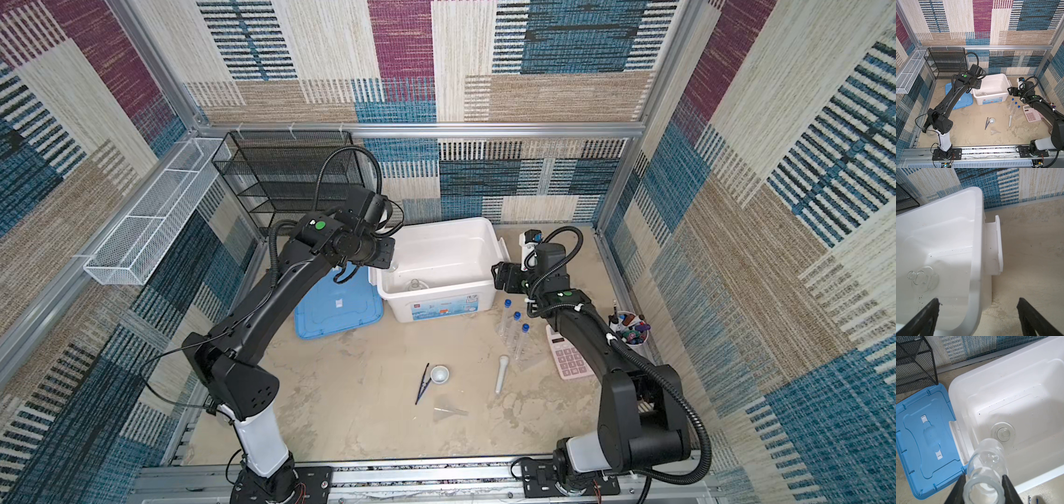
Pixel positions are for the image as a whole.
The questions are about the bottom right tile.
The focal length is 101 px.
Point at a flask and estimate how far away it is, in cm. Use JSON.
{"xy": [1003, 432], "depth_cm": 36.1}
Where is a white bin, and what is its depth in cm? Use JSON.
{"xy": [1002, 383], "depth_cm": 28.1}
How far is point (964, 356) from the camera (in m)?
0.42
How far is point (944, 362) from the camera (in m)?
0.42
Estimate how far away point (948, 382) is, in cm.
40.7
